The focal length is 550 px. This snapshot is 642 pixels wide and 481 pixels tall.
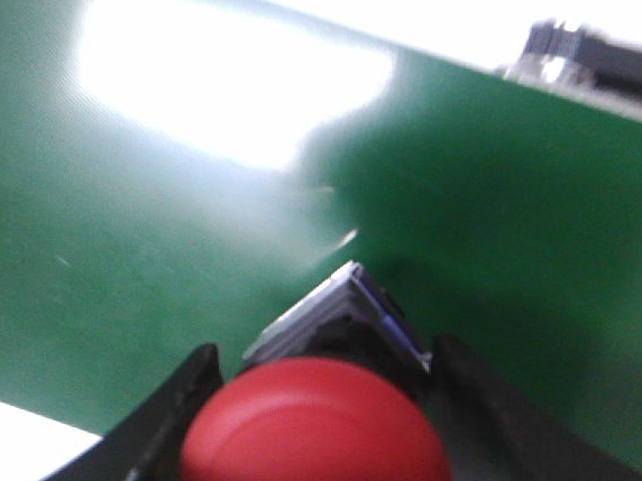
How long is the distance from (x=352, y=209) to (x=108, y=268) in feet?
0.270

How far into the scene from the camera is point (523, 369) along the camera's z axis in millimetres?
177

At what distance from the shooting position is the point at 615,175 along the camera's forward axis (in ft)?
0.546

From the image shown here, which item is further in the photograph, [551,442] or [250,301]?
[250,301]

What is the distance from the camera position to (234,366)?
0.602ft

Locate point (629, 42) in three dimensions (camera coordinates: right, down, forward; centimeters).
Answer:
(12.5, -8.0, 22.5)

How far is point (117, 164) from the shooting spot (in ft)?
0.581

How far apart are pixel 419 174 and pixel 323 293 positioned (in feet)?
0.188

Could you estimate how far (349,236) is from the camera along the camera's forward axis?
17.5 centimetres

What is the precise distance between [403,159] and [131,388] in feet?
0.385

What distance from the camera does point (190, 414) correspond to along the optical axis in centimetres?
8.9

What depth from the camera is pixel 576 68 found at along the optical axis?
0.187m

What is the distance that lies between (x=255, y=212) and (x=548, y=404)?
11.1cm

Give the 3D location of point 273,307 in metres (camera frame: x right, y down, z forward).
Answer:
(-0.016, 0.022, 0.180)

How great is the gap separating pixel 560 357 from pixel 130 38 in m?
0.167

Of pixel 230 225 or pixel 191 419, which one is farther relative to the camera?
pixel 230 225

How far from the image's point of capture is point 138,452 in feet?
0.248

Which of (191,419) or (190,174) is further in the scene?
(190,174)

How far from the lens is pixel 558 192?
169 mm

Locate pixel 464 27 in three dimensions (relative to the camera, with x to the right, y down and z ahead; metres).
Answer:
(0.059, -0.088, 0.228)

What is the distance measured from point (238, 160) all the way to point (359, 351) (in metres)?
0.086
